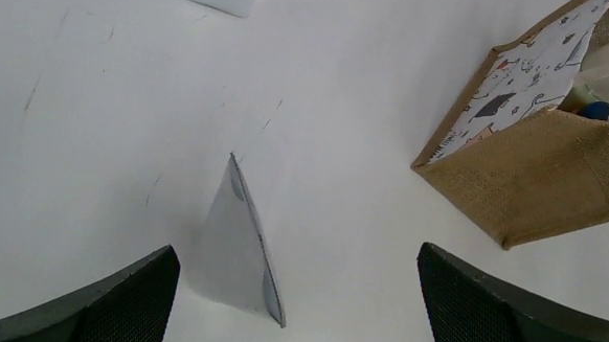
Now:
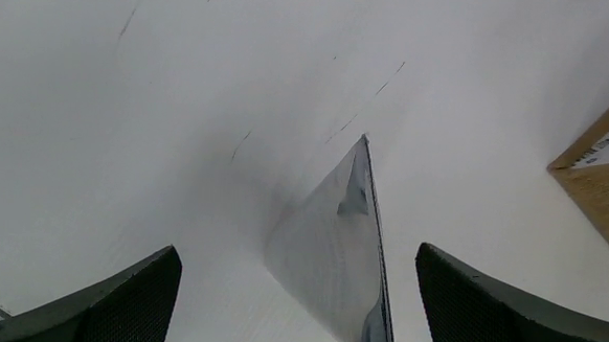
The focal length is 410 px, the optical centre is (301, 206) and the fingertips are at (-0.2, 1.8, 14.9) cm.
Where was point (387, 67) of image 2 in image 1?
[268, 105]
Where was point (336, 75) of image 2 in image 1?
[226, 118]
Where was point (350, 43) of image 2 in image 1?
[233, 90]
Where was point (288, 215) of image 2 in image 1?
[200, 236]
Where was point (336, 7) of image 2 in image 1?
[217, 63]
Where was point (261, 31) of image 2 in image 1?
[155, 91]
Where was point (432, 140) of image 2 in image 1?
[316, 158]
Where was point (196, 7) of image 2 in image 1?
[93, 78]
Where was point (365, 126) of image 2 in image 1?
[258, 155]
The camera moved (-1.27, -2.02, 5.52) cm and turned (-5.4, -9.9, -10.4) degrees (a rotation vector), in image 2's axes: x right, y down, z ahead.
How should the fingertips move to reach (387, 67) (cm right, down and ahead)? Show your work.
Same point in image 1: (268, 105)
Lens distortion: small
Corrected for the turn = (268, 105) rotated by (5.4, 9.9, 10.4) degrees = (362, 64)
Shift in x = 362 − 387 = -25 px
Pixels from centre = 362 − 301 = 61 px
Depth = (focal length × move right − pixels from centre × move ahead) / shift = (410 × (-1.27) − 61 × 5.52) / (-25) = (-520.7 − 336.72) / (-25) = -857.42 / (-25) = 34.3 cm
Right of the camera = (x − centre x) × depth / focal length = (387 − 301) × 34.3 / 410 = 7.2 cm
Down from the camera = (y − centre y) × depth / focal length = (67 − 206) × 34.3 / 410 = -11.6 cm
Offset = (right, down, depth) − fingertips = (7.2, -11.6, 34.3) − (-0.2, 1.8, 14.9) = (7.4, -13.4, 19.4) cm
If I closed now, would that point be between the fingertips? no
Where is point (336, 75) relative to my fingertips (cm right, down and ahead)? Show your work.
Same point in image 1: (226, 118)
Lens distortion: small
Corrected for the turn = (226, 118) rotated by (5.4, 9.9, 10.4) degrees = (317, 72)
Shift in x = 317 − 336 = -19 px
Pixels from centre = 317 − 301 = 16 px
Depth = (focal length × move right − pixels from centre × move ahead) / shift = (410 × (-1.27) − 16 × 5.52) / (-19) = (-520.7 − 88.32) / (-19) = -609.02 / (-19) = 32.1 cm
Right of the camera = (x − centre x) × depth / focal length = (336 − 301) × 32.1 / 410 = 2.7 cm
Down from the camera = (y − centre y) × depth / focal length = (75 − 206) × 32.1 / 410 = -10.3 cm
Offset = (right, down, depth) − fingertips = (2.7, -10.3, 32.1) − (-0.2, 1.8, 14.9) = (2.9, -12.1, 17.2) cm
If I closed now, would that point be between the fingertips? no
